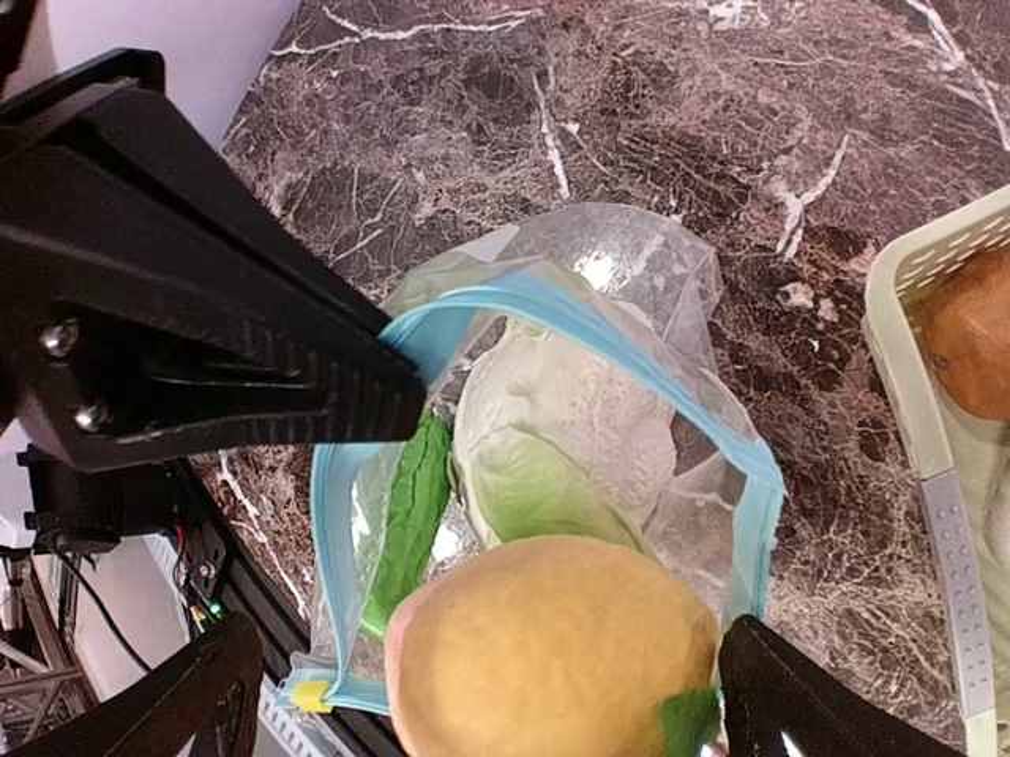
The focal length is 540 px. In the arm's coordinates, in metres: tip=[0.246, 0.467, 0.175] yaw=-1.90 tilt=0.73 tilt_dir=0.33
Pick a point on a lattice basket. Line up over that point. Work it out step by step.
Lattice basket: pixel (941, 432)
Where the gripper would land: (492, 653)
Offset right in the image ≈ 0.101 m
Offset up in the image ≈ 0.039 m
Image right, in the arm's axes = (cos(yaw), sin(yaw)) = (cos(-1.90), sin(-1.90)) = (-0.323, -0.946)
Image up, in the arm's axes = (-sin(yaw), cos(yaw)) = (0.946, -0.323)
Move = offset right × image right + offset up × image up = 0.101 × (-0.323, -0.946) + 0.039 × (0.946, -0.323) = (0.004, -0.108) m
Target = tip + move = (0.246, 0.467) + (0.004, -0.108) = (0.250, 0.359) m
Distance to move = √(0.004² + (-0.108)²) = 0.108 m
Already lined up (within 0.02 m)? 0.108 ≥ 0.02, so no
